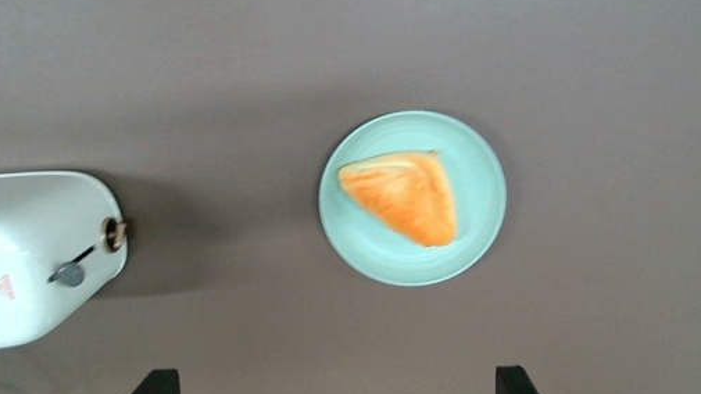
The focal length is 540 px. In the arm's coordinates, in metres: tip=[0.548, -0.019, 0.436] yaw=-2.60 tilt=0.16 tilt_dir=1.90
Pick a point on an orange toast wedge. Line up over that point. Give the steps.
Orange toast wedge: pixel (406, 196)
Going straight down, the gripper lands at: (382, 118)
Error right in the picture ≈ 0.025 m
Error up in the picture ≈ -0.077 m
Picture right, in the arm's axes = (cos(yaw), sin(yaw)) = (cos(-2.60), sin(-2.60)) = (-0.857, -0.516)
Picture up, in the arm's axes = (-sin(yaw), cos(yaw)) = (0.516, -0.857)
Move = error right · picture right + error up · picture up = 0.025 · (-0.857, -0.516) + (-0.077) · (0.516, -0.857) = (-0.061, 0.053) m
New position = tip + move = (0.548, -0.019) + (-0.061, 0.053) = (0.487, 0.034) m
Distance to move = √((-0.061)² + 0.053²) = 0.081 m
Lined up before the move (within 0.02 m)? 0.081 ≥ 0.02, so no
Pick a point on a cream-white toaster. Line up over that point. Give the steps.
Cream-white toaster: pixel (17, 249)
Going straight down, the gripper lands at: (382, 118)
Error right in the picture ≈ -0.313 m
Error up in the picture ≈ -0.085 m
Picture right, in the arm's axes = (cos(yaw), sin(yaw)) = (cos(-2.60), sin(-2.60)) = (-0.857, -0.516)
Picture up, in the arm's axes = (-sin(yaw), cos(yaw)) = (0.516, -0.857)
Move = error right · picture right + error up · picture up = -0.313 · (-0.857, -0.516) + (-0.085) · (0.516, -0.857) = (0.224, 0.234) m
New position = tip + move = (0.548, -0.019) + (0.224, 0.234) = (0.772, 0.215) m
Distance to move = √(0.224² + 0.234²) = 0.324 m
Lined up before the move (within 0.02 m)? 0.324 ≥ 0.02, so no
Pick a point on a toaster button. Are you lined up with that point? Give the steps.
Toaster button: pixel (67, 273)
Going straight down, the gripper lands at: (382, 118)
Error right in the picture ≈ -0.282 m
Error up in the picture ≈ -0.115 m
Picture right, in the arm's axes = (cos(yaw), sin(yaw)) = (cos(-2.60), sin(-2.60)) = (-0.857, -0.516)
Picture up, in the arm's axes = (-sin(yaw), cos(yaw)) = (0.516, -0.857)
Move = error right · picture right + error up · picture up = -0.282 · (-0.857, -0.516) + (-0.115) · (0.516, -0.857) = (0.182, 0.244) m
New position = tip + move = (0.548, -0.019) + (0.182, 0.244) = (0.730, 0.225) m
Distance to move = √(0.182² + 0.244²) = 0.304 m
Lined up (within 0.02 m)? 0.304 ≥ 0.02, so no
